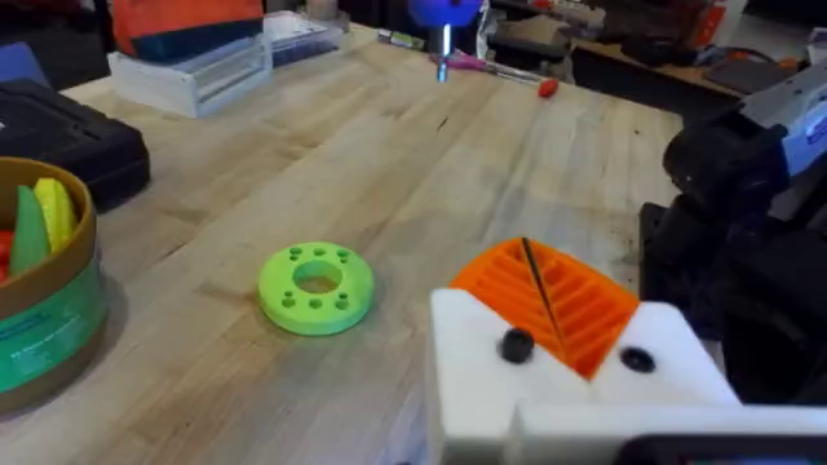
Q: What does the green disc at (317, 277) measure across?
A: ~85 millimeters
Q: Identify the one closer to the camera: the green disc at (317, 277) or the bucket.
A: the bucket
